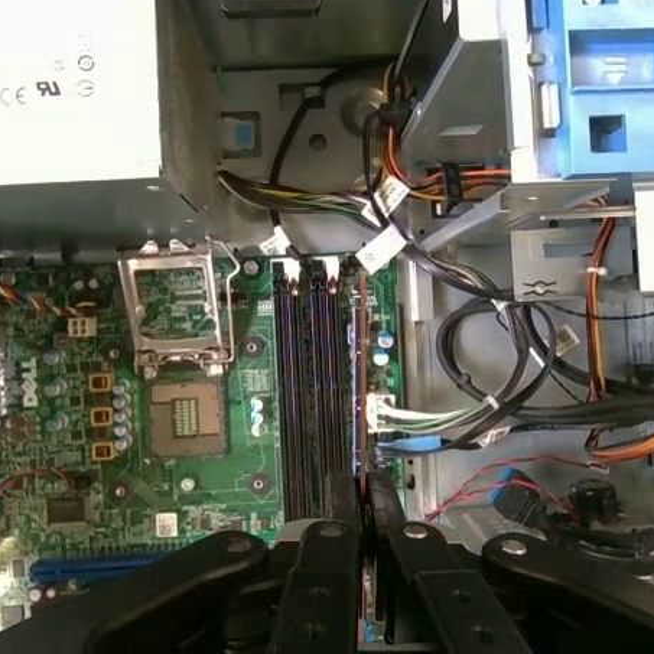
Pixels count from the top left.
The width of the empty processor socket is 4.0 cm.
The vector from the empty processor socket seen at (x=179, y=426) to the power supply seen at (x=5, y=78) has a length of 19.4 cm.
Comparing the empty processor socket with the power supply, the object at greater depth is the empty processor socket.
